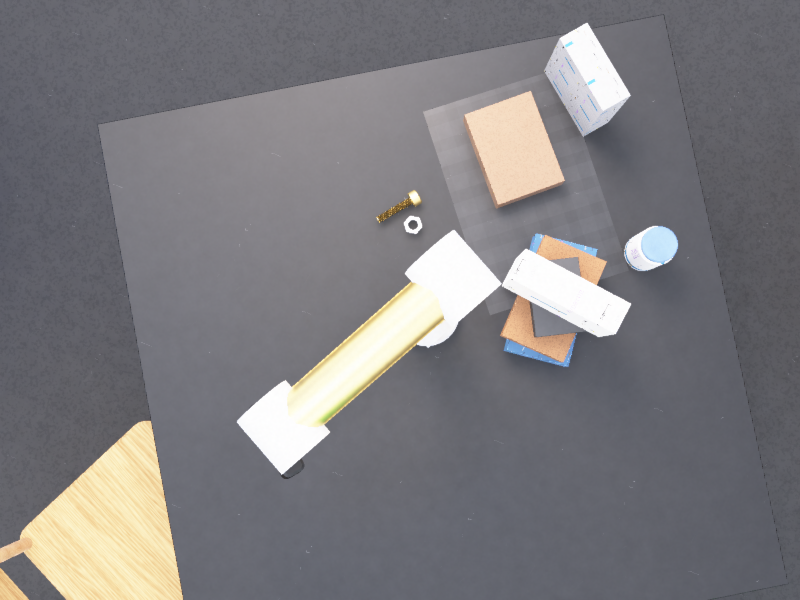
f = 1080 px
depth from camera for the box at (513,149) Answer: 2.10 metres
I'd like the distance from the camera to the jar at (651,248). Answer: 1.99 metres
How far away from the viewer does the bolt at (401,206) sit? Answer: 2.13 metres
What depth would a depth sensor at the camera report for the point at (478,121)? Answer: 2.11 metres
